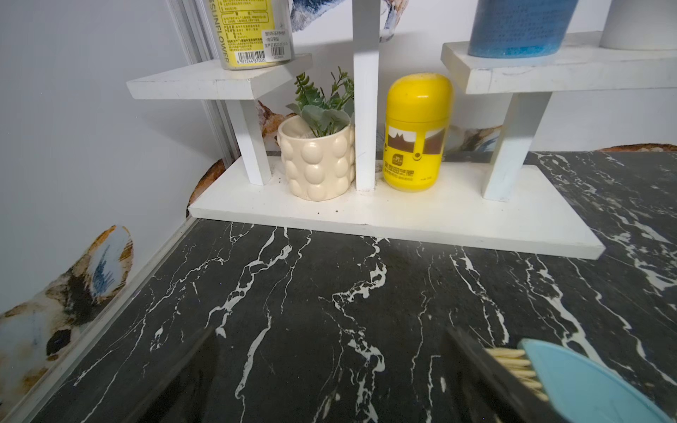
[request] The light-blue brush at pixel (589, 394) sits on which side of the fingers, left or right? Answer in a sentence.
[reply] To bring the tool in line with the light-blue brush at pixel (589, 394), nudge it right.
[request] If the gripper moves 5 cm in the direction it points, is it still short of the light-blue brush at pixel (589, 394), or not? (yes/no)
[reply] no
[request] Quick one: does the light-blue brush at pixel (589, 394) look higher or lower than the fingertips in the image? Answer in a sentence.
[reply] In the image, the light-blue brush at pixel (589, 394) appears lower than the fingertips.
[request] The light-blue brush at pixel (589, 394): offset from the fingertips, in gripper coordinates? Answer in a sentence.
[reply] The TCP reaches the light-blue brush at pixel (589, 394) after a tool-frame translation of 16.3 cm right, 7.8 cm down and 2.1 cm forward.
